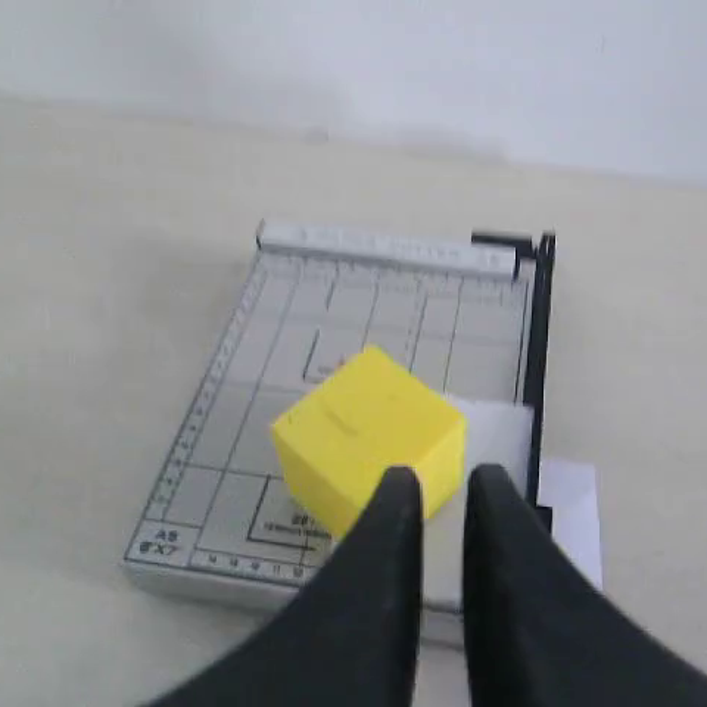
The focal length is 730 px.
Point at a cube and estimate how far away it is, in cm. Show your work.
Pixel: (371, 419)
Edges: (310, 511), (431, 390)
Size in the image = √((431 - 310)² + (511 - 390)²) = 171 px
True size ≈ 8.1 cm
Depth = focal length × true size / size in the image = 730 × 8.1 / 171 = 34.6 cm
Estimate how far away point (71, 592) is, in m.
0.365
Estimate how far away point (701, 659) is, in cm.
34.7
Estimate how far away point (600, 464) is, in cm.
41.2
